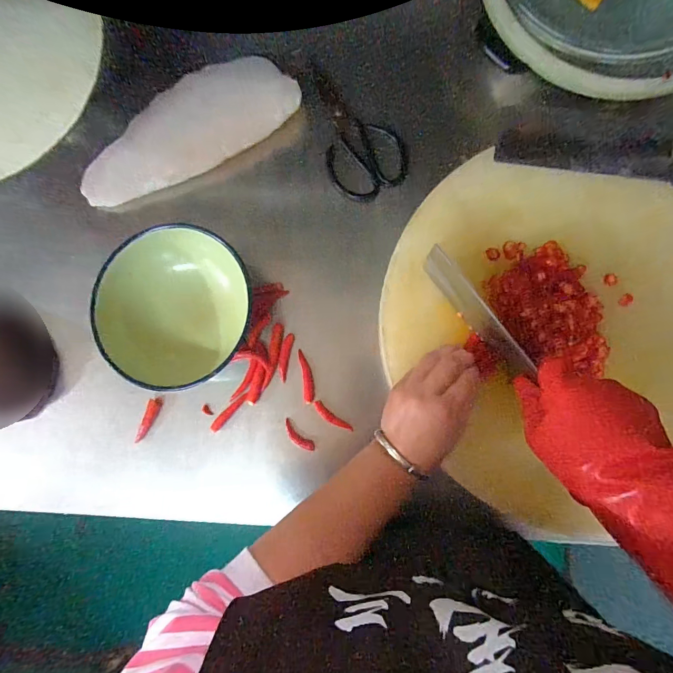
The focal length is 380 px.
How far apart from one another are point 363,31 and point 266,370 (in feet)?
1.45

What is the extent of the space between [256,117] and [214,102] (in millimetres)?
55

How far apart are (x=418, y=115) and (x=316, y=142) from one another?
0.13m

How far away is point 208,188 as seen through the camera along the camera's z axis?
0.49m

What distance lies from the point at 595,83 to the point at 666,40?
97 millimetres

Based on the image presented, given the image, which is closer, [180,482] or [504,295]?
[504,295]

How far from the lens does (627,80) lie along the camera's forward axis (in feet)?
1.33

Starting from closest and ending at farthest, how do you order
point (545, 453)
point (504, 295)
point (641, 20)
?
point (545, 453)
point (504, 295)
point (641, 20)

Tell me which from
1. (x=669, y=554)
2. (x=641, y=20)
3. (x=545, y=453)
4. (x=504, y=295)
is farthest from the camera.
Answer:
(x=641, y=20)

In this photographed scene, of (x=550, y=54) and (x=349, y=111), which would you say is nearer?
(x=550, y=54)

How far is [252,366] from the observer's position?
464 millimetres

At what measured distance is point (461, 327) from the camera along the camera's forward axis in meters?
0.38

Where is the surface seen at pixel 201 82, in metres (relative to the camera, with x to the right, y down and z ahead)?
(-0.173, -0.325, 0.484)

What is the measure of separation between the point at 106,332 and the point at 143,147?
0.829ft

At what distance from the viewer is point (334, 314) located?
1.562 feet

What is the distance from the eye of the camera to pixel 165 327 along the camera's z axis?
426 mm

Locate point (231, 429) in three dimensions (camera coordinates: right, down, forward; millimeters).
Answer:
(-131, 116, 469)

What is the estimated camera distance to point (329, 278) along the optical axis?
47.9 cm

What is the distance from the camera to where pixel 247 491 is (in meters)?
0.47

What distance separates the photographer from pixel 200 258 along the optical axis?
1.380ft

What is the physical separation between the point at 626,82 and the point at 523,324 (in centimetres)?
29.4

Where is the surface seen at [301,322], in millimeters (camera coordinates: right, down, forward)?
(-44, -18, 476)

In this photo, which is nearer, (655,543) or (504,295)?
(655,543)
